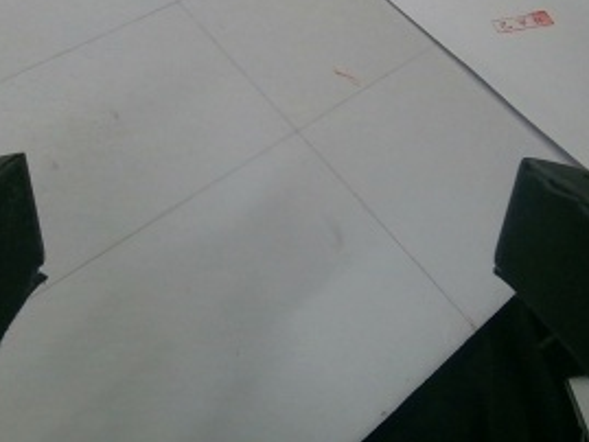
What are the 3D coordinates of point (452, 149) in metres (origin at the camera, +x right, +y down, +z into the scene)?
(0.070, -0.032, 0.223)

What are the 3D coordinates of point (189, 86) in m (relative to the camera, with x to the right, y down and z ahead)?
(-0.047, -0.060, 0.209)

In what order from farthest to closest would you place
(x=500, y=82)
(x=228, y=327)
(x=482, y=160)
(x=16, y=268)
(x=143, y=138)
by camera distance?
(x=500, y=82) > (x=482, y=160) > (x=143, y=138) > (x=228, y=327) > (x=16, y=268)

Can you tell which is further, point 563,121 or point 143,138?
point 563,121

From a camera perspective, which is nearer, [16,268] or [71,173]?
[16,268]

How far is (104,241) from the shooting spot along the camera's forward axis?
0.172 metres

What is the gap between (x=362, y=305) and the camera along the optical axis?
18.4 centimetres

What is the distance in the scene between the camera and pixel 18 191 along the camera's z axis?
0.252 feet

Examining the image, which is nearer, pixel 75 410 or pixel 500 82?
pixel 75 410

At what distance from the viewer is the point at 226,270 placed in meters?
0.178

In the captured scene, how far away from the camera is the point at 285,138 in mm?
207

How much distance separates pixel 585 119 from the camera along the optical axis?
24.6 centimetres

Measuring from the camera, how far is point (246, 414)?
160 millimetres

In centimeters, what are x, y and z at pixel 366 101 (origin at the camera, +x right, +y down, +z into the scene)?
(3.3, -5.5, 22.5)

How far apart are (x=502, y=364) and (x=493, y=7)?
18.8 cm

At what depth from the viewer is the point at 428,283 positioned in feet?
0.637

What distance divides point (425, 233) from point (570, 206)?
12.6cm

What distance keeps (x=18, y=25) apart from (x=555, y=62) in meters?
0.265

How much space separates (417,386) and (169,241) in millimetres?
104

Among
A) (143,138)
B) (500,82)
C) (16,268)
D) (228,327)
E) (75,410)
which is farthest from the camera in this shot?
(500,82)

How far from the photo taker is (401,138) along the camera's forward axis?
22.0cm

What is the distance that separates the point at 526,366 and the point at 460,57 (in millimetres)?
148

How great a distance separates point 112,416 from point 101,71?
0.144 meters
